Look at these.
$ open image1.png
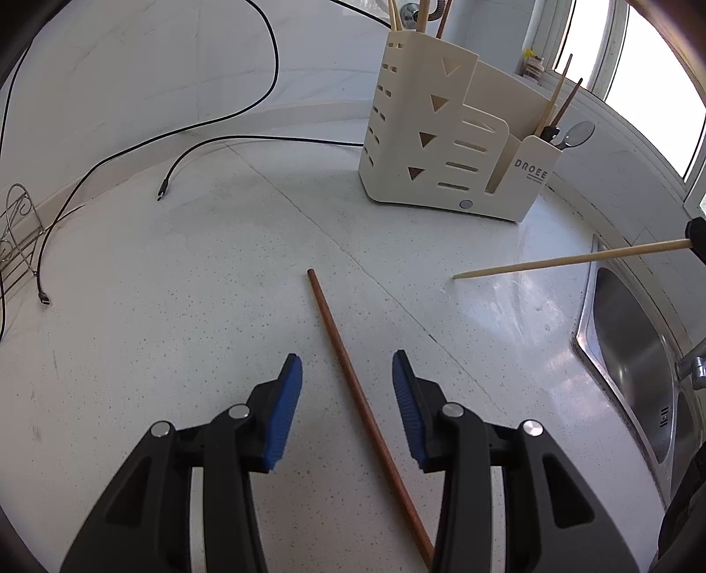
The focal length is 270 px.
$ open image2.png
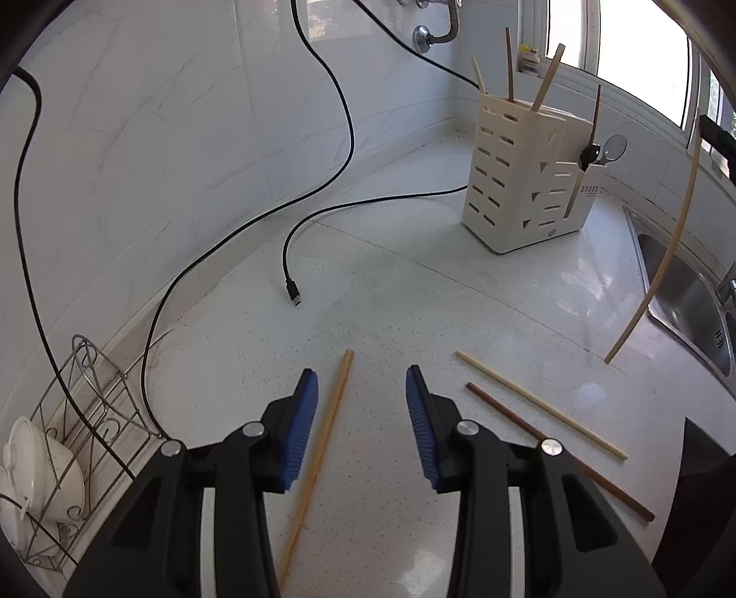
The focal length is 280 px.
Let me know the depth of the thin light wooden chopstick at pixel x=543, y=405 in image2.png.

0.184 metres

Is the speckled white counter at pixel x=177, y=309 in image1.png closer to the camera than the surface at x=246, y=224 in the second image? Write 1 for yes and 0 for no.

1

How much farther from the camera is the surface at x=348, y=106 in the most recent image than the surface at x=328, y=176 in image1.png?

0.050 metres

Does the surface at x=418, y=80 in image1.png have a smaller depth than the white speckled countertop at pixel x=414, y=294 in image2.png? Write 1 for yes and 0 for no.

1

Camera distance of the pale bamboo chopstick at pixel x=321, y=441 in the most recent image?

0.183 metres

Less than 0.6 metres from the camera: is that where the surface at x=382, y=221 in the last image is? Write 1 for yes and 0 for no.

1

